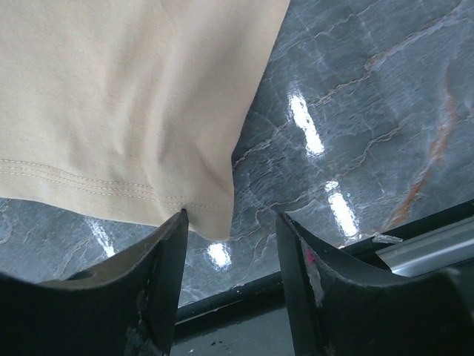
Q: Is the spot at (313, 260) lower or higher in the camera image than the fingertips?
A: Lower
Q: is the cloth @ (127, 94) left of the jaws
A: Yes
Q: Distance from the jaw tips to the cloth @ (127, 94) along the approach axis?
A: About 4.3cm
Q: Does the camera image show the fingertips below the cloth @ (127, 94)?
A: Yes
